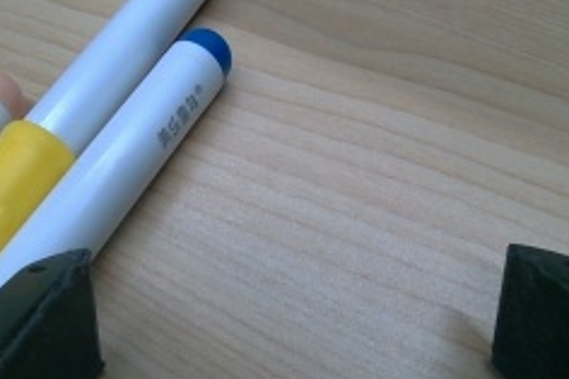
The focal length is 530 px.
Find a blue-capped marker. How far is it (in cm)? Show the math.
Location: (73, 220)
Edge pixels: (68, 173), (122, 218)
Span in pixels = sqrt((122 - 68)^2 + (218 - 173)^2) = 70 px
Physical span: about 1.4 cm
Distance from the camera = focal length * physical span / span in pixels = 530 * 1.4 / 70 = 10.6 cm
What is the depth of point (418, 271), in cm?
11.1
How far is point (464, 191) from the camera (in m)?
0.12
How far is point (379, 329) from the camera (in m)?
0.10
